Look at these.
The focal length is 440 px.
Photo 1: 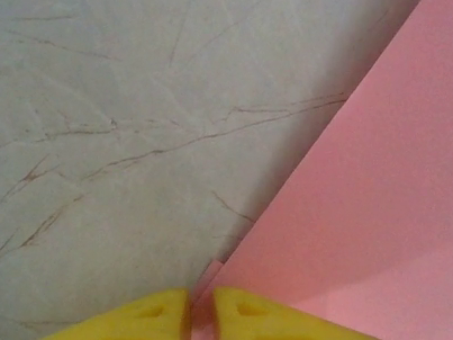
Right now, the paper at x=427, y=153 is 61 mm from the gripper tips.
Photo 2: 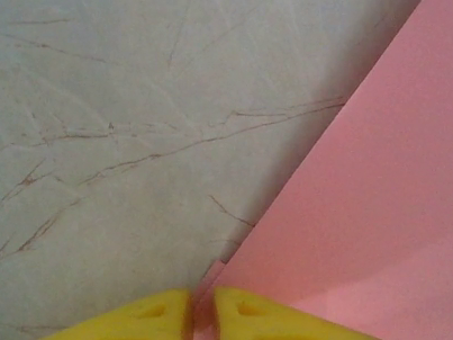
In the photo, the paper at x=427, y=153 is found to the right of the gripper.
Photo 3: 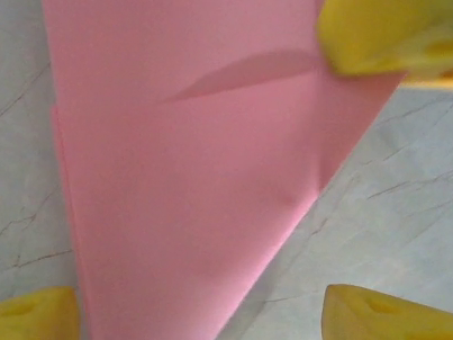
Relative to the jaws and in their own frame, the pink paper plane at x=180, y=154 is 5 mm to the left, 13 mm up and 46 mm forward.
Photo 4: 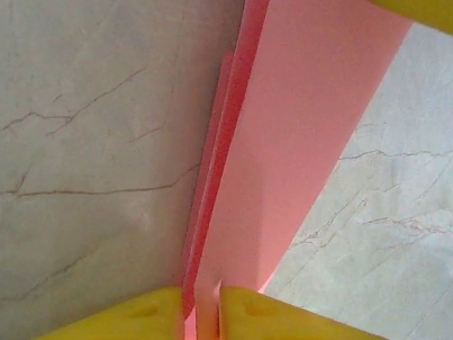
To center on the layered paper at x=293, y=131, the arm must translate right.
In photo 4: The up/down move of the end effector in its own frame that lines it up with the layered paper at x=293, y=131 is 29 mm up.
